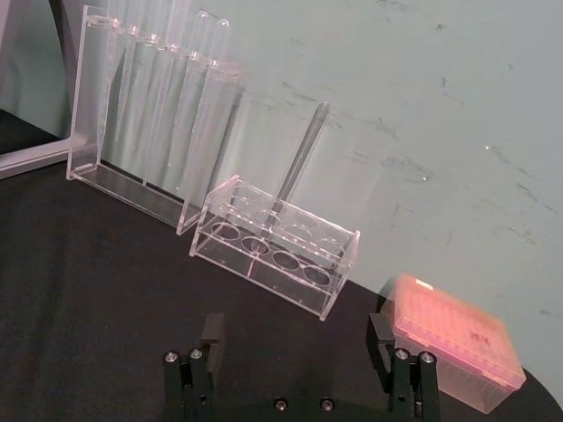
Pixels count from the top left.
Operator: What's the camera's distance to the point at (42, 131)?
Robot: Approximately 19.2 inches
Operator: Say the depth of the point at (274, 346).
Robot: Approximately 12.1 inches
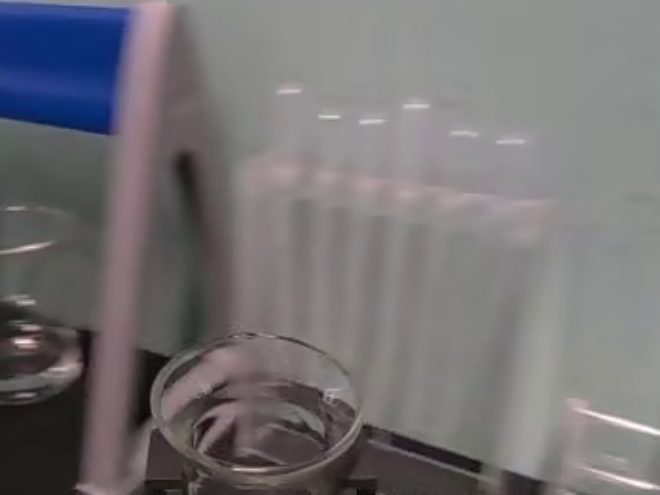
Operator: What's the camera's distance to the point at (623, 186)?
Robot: Approximately 15.7 inches
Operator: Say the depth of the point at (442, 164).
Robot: Approximately 15.0 inches
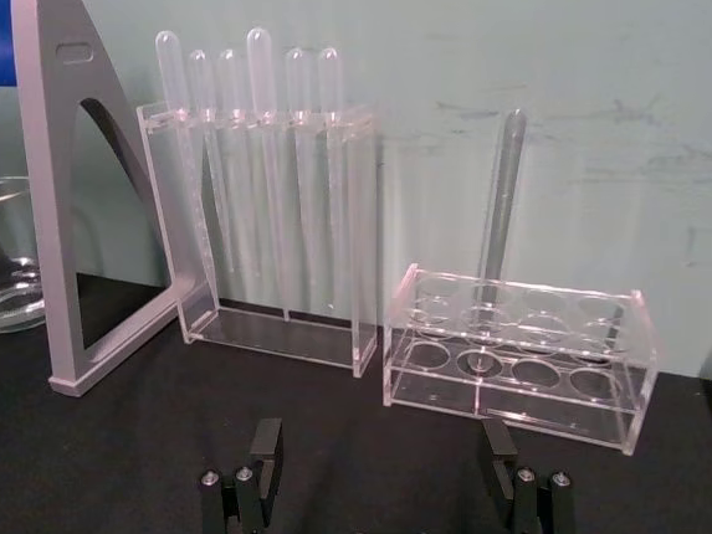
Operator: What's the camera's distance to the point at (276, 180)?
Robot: Approximately 15.3 inches
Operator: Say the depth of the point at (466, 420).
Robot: Approximately 12.4 inches
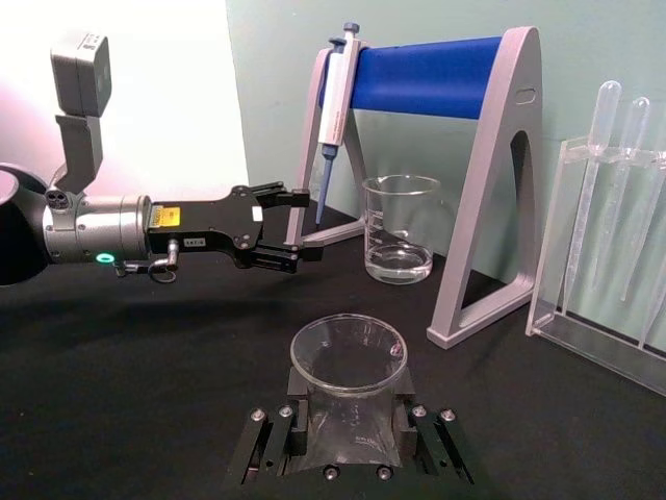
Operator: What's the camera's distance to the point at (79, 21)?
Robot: Approximately 32.8 inches
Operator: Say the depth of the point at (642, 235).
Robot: Approximately 14.1 inches
